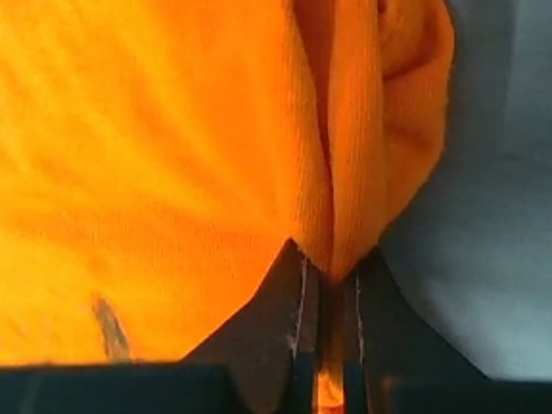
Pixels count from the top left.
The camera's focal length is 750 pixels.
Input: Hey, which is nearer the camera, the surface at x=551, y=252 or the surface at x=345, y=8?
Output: The surface at x=345, y=8.
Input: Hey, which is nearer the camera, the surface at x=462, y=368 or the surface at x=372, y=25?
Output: The surface at x=462, y=368.
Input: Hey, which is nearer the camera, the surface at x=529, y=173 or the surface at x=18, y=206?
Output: The surface at x=529, y=173.
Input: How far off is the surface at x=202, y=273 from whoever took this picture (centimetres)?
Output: Approximately 15.2 cm.
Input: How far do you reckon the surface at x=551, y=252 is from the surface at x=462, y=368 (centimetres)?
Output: Approximately 5.1 cm.
